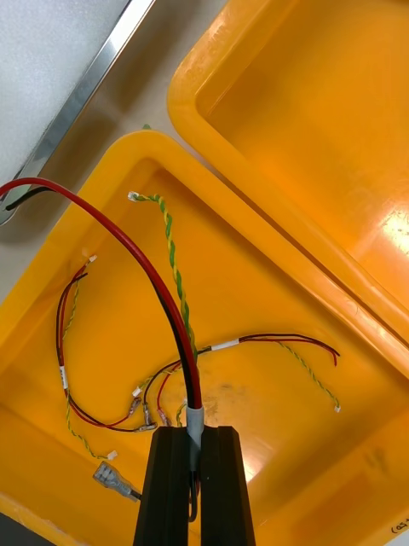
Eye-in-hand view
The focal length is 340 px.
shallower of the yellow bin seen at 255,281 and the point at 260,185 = the point at 260,185
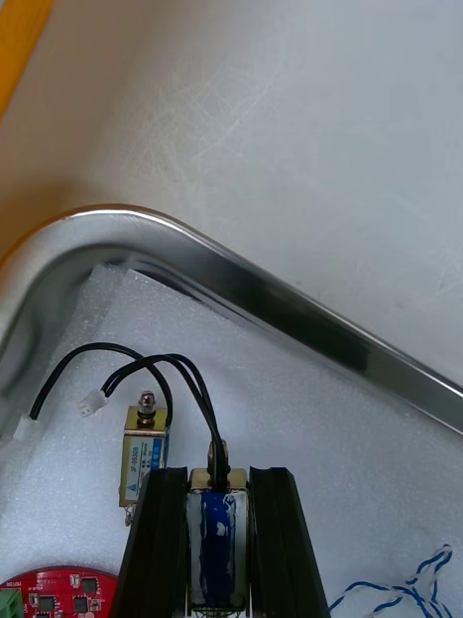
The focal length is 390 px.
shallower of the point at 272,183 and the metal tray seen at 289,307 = the metal tray seen at 289,307
